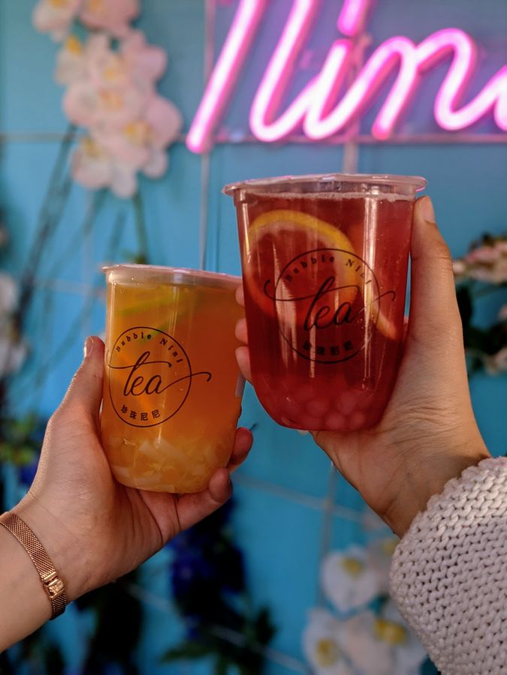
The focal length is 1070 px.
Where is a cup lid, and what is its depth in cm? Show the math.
Location: (330, 181)
Edges: (223, 188), (424, 179)
Span in pixels = √((424 − 223)² + (188 − 179)²) = 201 px
Actual span ≈ 9.6 cm
Depth = focal length × actual span / span in pixels = 1070 × 9.6 / 201 = 51.1 cm
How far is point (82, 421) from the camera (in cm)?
62.9
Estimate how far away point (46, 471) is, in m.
0.629
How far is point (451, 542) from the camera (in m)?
0.518
